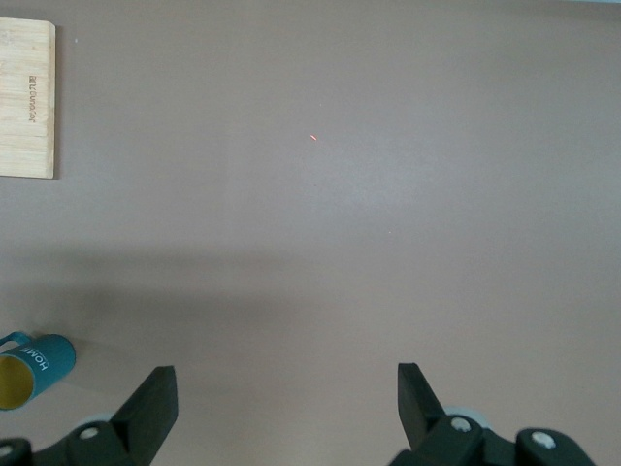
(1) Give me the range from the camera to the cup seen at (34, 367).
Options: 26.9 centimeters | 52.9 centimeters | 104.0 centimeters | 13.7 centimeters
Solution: 52.9 centimeters
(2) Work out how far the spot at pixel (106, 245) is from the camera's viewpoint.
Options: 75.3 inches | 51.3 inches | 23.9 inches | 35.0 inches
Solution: 23.9 inches
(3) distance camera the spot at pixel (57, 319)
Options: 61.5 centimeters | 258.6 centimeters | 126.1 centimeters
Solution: 61.5 centimeters
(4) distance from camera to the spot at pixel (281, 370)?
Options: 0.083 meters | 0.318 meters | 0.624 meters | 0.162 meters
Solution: 0.624 meters
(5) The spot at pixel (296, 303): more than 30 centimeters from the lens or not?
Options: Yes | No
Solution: Yes
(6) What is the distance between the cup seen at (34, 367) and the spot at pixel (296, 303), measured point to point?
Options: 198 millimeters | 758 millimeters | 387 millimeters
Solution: 387 millimeters
